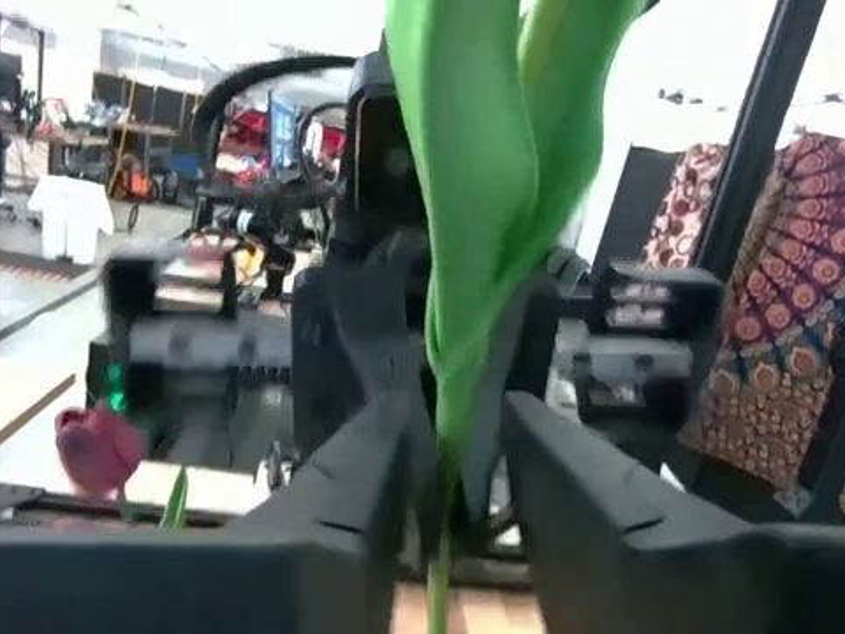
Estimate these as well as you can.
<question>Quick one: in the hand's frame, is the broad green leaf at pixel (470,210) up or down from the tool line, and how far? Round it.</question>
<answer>Up: 4 centimeters.</answer>
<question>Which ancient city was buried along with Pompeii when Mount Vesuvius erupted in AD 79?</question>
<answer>Herculaneum</answer>
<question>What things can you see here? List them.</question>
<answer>Green leaves, gripper fingers, pink flower, robotic equipment, patterned cloth</answer>
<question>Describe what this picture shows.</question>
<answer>A dark gripper holds a green stem with broad leaves in a bright workshop, with black robotic equipment, a pink flower and a patterned cloth in the background.</answer>
